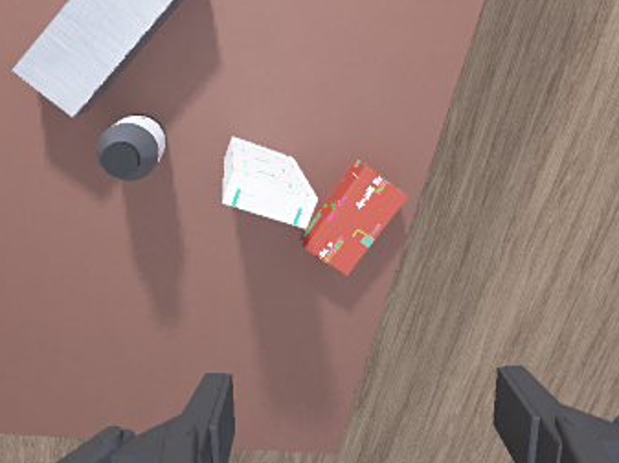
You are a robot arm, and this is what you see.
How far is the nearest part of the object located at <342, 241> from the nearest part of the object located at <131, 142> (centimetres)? 18.4
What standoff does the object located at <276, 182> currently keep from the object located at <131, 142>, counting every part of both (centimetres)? 6.3
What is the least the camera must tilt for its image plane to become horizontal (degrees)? 23
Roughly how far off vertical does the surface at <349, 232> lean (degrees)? 90
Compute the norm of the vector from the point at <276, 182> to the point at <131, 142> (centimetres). 13.9
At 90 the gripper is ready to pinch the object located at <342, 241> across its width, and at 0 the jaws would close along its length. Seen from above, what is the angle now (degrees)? 53
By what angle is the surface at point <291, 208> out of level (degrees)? 0
